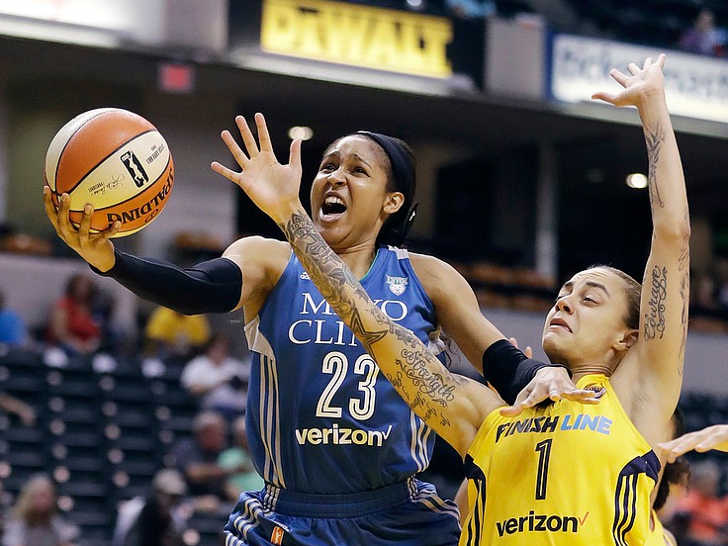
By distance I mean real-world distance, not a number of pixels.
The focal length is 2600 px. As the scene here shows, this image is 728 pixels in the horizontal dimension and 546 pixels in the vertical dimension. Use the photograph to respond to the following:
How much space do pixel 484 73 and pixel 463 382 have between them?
2409 centimetres

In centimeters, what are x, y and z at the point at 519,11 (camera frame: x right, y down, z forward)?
(207, -347, 3451)

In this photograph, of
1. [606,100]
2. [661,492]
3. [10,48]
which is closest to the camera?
[606,100]

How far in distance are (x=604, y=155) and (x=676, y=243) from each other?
1223 inches

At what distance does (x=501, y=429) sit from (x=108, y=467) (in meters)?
14.4

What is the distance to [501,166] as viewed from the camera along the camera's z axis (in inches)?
1468

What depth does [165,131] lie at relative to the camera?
30.7 meters

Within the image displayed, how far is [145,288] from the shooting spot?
6.95 metres

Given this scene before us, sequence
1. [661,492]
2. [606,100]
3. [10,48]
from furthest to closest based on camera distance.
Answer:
[10,48]
[661,492]
[606,100]

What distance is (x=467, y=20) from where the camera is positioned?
30.8 meters

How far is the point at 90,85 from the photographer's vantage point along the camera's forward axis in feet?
103

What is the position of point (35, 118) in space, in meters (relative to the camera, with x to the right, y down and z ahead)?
(-3.96, -1.86, 31.30)

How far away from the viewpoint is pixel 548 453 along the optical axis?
254 inches

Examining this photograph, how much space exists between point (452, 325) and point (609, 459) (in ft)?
5.56

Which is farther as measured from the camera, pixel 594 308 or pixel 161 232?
pixel 161 232

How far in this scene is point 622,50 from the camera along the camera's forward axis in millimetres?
32450

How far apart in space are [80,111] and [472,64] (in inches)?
186

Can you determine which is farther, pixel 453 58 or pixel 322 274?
pixel 453 58

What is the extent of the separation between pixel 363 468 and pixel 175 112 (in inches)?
934

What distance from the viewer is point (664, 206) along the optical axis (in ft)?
21.6

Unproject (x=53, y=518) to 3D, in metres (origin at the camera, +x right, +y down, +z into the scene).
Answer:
(-2.06, 1.63, 17.23)

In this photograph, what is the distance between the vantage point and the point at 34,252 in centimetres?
2738

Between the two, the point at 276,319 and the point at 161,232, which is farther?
the point at 161,232
